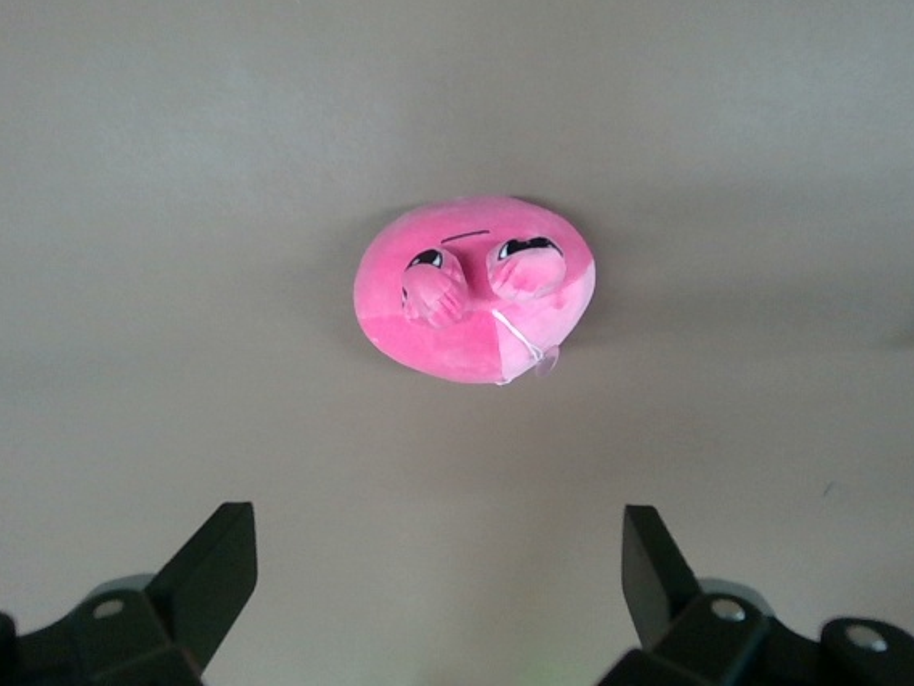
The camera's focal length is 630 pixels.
How far is the pink toy from the end of the gripper fingers?
a. 0.273 m
b. 0.481 m
c. 0.088 m
d. 0.155 m
Answer: a.
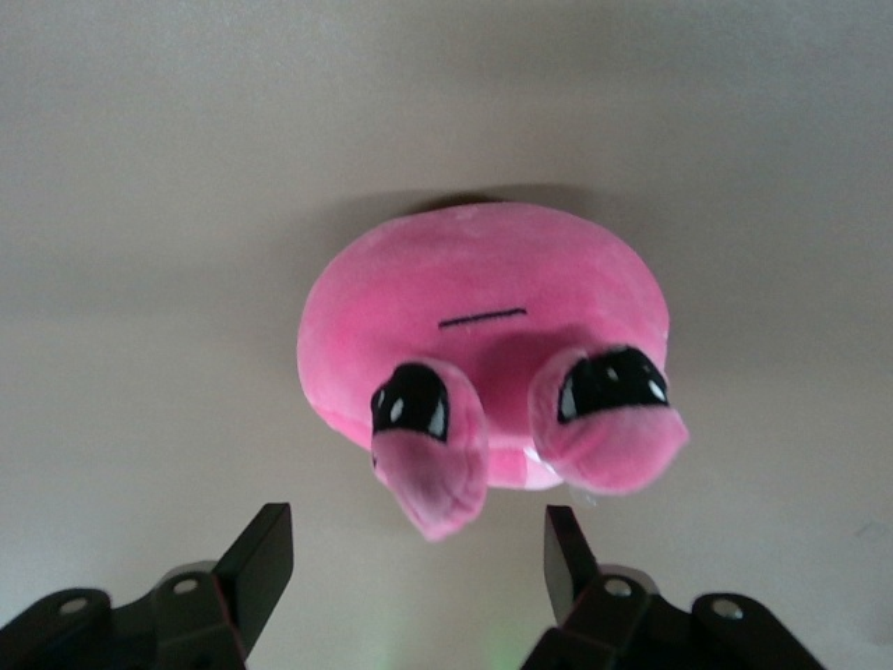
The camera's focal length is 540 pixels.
How far is the pink toy from the end of the gripper fingers?
a. 0.081 m
b. 0.158 m
Answer: a.
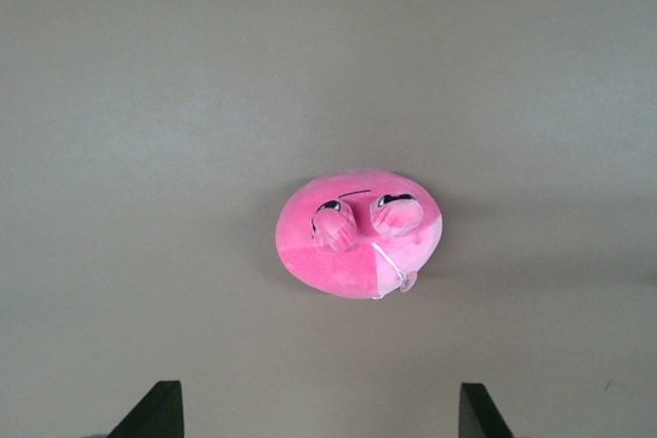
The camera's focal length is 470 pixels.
How far is the pink toy from the end of the gripper fingers?
a. 1.613 m
b. 0.939 m
c. 0.547 m
d. 0.318 m
Answer: d.
